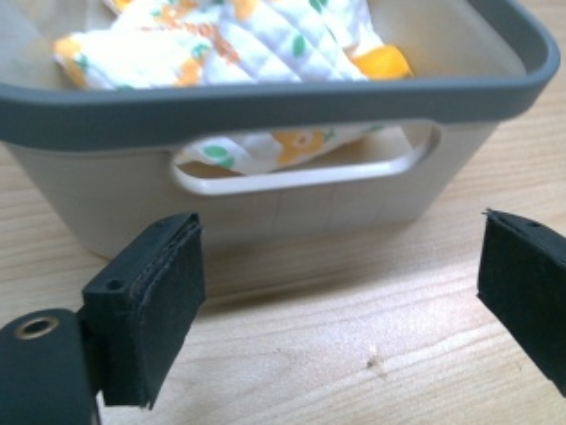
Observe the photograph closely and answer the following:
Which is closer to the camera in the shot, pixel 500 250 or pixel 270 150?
pixel 500 250

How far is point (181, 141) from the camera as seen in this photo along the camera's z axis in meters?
0.102

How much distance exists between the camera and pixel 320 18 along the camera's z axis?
143 mm

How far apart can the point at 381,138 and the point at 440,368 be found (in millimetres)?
129

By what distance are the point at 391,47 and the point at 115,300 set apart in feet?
0.688

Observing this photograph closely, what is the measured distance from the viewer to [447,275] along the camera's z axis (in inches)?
7.08

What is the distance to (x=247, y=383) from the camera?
0.143 m

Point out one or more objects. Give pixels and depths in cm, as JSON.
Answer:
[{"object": "white-and-orange cloth", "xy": [227, 40], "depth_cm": 13.9}, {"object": "grey bin", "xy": [299, 200], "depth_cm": 14.5}]

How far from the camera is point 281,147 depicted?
0.158m

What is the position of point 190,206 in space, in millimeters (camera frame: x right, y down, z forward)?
(-31, -2, 133)

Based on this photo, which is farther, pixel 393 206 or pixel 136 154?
pixel 393 206

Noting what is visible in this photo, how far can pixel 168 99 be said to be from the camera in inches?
3.62

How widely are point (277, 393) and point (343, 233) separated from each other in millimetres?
78

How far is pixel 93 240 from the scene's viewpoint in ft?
0.498

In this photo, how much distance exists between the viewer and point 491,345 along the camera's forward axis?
0.162 metres

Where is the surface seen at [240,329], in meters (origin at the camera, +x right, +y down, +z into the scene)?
(-0.017, 0.046, 0.155)

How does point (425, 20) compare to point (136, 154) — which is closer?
point (136, 154)

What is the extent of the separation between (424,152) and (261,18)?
0.244 feet
